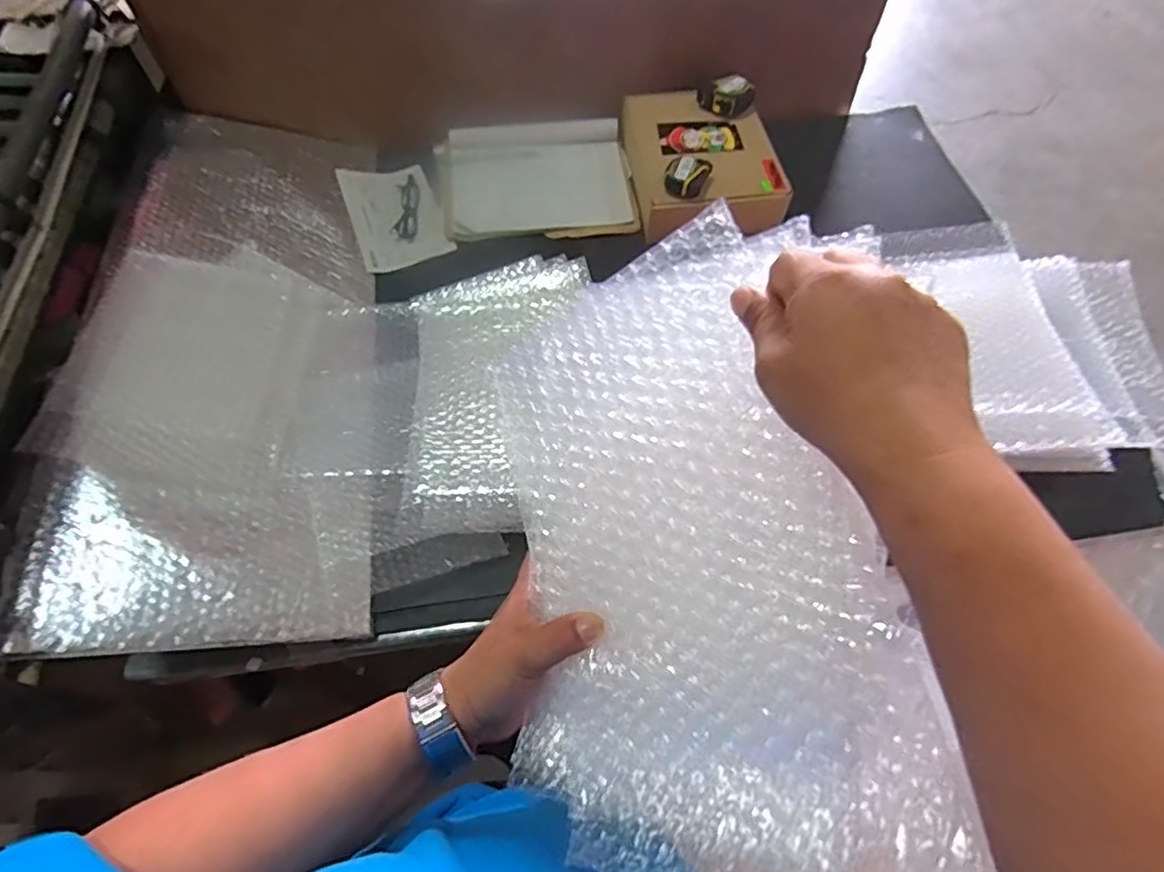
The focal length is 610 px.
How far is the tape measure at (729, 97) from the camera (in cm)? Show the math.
Edges: (696, 96), (755, 96)
Real size ~ 9.3 cm
Size in the image = 755 - 696 = 59 px
Distance = focal length * real size / size in the image = 610 * 9.3 / 59 = 96.2 cm
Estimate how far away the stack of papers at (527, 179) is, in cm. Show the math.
Edges: (440, 191), (628, 177)
Real size ~ 29.9 cm
Size in the image = sqrt((628 - 440)**2 + (191 - 177)**2) = 189 px
Distance = focal length * real size / size in the image = 610 * 29.9 / 189 = 96.5 cm
